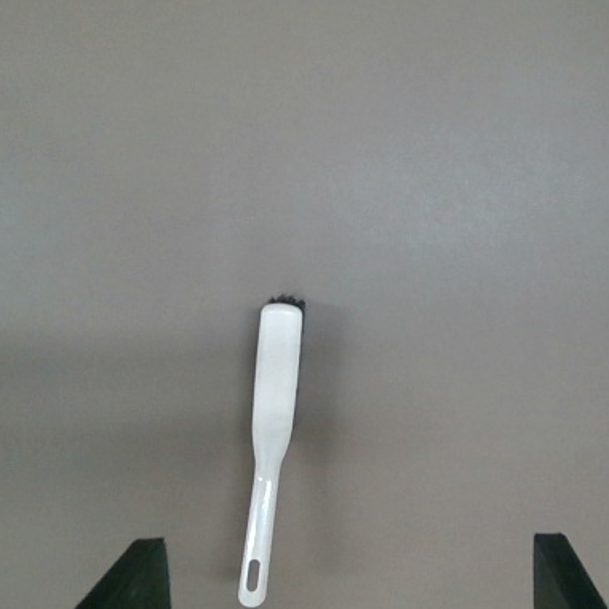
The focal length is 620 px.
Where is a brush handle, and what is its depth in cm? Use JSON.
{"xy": [266, 485], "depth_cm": 58.8}
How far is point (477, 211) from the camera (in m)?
0.618
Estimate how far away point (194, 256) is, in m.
0.607
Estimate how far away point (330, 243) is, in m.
0.613
